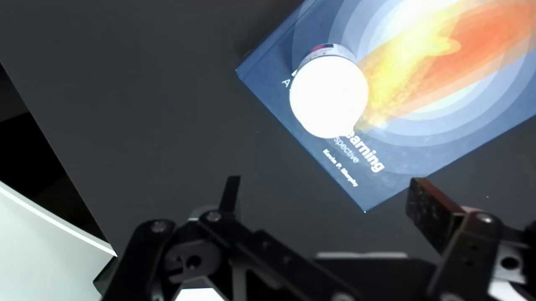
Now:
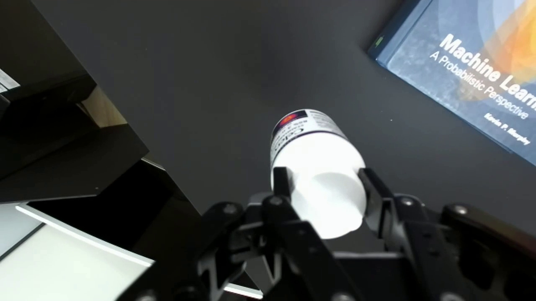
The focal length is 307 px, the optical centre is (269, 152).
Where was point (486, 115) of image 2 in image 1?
[325, 151]
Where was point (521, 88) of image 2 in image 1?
[355, 134]
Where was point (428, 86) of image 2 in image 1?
[278, 109]
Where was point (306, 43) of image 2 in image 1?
[187, 34]
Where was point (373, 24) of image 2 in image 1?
[251, 35]
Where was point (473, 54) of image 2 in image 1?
hidden
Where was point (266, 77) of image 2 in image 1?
[145, 56]
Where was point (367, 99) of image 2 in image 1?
[237, 106]
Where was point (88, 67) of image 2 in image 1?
out of view
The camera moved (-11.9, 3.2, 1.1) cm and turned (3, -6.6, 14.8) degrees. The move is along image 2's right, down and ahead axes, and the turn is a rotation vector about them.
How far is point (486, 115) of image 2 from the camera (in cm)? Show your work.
Match in image 1: (325, 151)
Lens distortion: small
Without the rotation = (325, 151) rotated by (-3, 6.6, -14.8) degrees = (362, 148)
Shift in x = 362 − 486 = -124 px
Pixels from centre = 362 − 269 = 93 px
Depth = (focal length × move right − pixels from centre × move ahead) ÷ shift = (307 × (-11.9) − 93 × 1.1) ÷ (-124) = (-3653.3 − 102.3) ÷ (-124) = -3755.6 ÷ (-124) = 30.3 cm
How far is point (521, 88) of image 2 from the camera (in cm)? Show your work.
Match in image 1: (355, 134)
Lens distortion: small
Without the rotation = (355, 134) rotated by (-3, 6.6, -14.8) degrees = (388, 123)
Shift in x = 388 − 521 = -133 px
Pixels from centre = 388 − 269 = 119 px
Depth = (focal length × move right − pixels from centre × move ahead) ÷ shift = (307 × (-11.9) − 119 × 1.1) ÷ (-133) = (-3653.3 − 130.9) ÷ (-133) = -3784.2 ÷ (-133) = 28.5 cm
